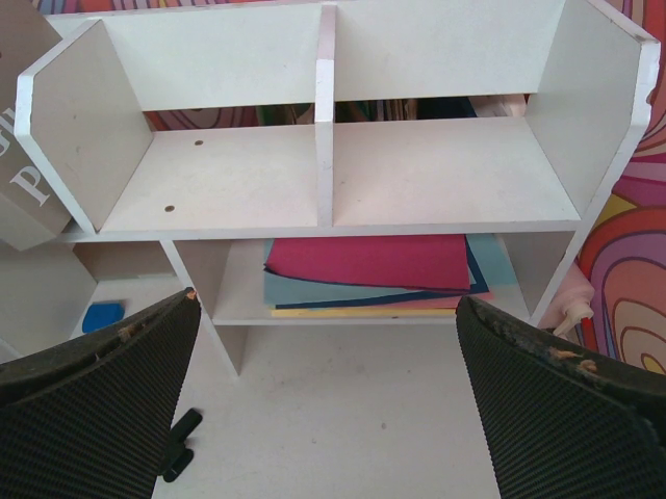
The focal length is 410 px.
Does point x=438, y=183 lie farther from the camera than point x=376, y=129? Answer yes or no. no
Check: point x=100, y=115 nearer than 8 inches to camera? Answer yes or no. no
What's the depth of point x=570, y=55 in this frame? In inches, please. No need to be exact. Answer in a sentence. The depth at point x=570, y=55 is 12 inches.
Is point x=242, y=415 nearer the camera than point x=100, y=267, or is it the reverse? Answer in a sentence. Measured from the camera, the closer of point x=242, y=415 and point x=100, y=267 is point x=242, y=415.
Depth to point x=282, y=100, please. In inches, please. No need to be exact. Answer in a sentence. In this image, the depth of point x=282, y=100 is roughly 15 inches.
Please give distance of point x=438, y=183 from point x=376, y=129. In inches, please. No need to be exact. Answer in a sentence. The vector from point x=438, y=183 to point x=376, y=129 has a length of 4 inches.
